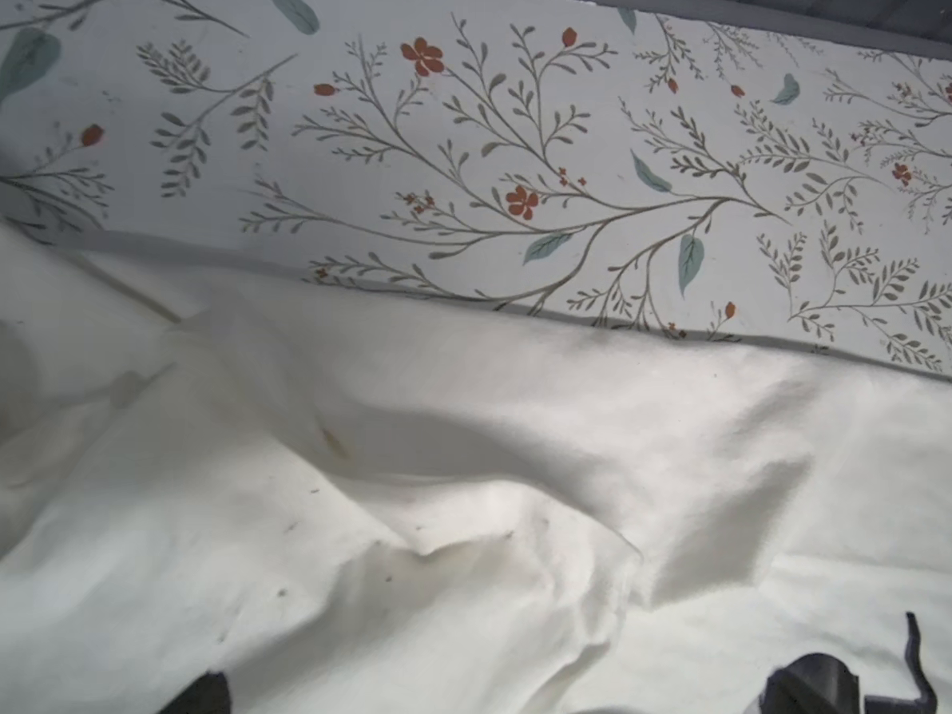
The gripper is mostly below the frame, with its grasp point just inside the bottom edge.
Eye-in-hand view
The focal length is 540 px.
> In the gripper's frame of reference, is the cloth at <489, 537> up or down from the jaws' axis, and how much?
0.045 meters down.
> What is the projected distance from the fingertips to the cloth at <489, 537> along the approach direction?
Approximately 0.095 meters.
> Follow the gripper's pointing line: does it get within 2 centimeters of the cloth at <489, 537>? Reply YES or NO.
NO.
